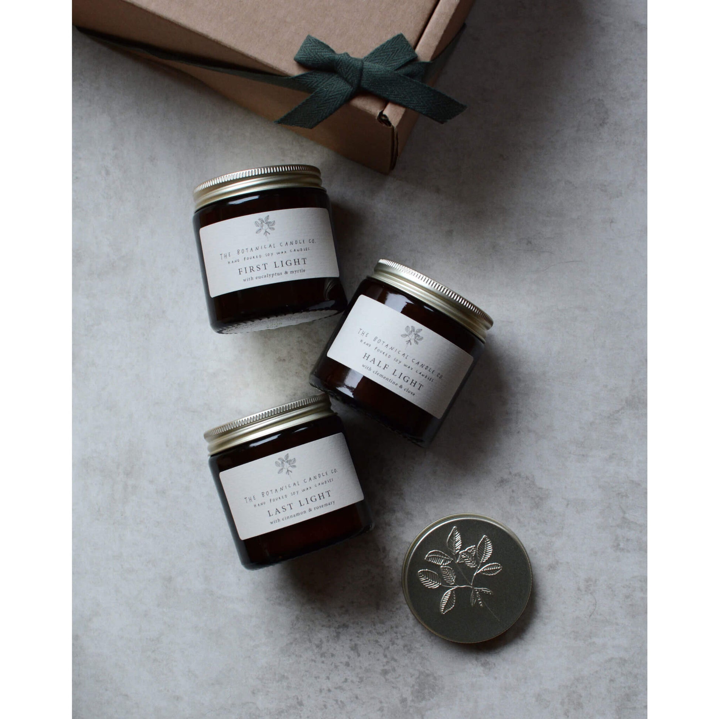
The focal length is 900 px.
the gold screw lid at 256,182 depth from viewpoint: 0.441 m
depth reading for the spot at 547,306: 0.498 m
viewer distance to the white paper label at 292,487: 0.441 m
the amber glass candle jar at 403,350 depth (from camera): 0.435 m
sensor-to-spot at 430,160 distance: 0.500 m
